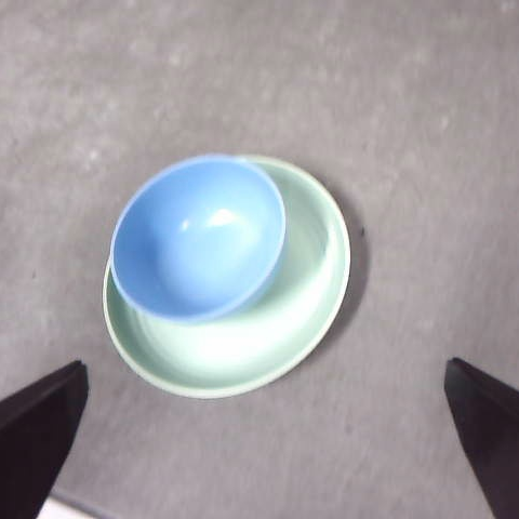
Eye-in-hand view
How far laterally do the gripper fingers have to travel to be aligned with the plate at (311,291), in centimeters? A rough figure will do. right by 4
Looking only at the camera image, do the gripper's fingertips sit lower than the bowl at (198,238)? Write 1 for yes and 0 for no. 1
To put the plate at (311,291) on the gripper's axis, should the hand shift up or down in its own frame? down
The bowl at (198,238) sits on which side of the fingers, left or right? left
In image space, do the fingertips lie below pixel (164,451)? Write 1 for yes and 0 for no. 0
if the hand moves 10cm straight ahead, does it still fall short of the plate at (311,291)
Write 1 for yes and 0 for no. 1
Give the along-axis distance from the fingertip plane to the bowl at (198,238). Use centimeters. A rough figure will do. 29
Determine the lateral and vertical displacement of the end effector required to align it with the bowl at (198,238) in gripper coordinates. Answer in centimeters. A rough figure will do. left by 6, then down by 6
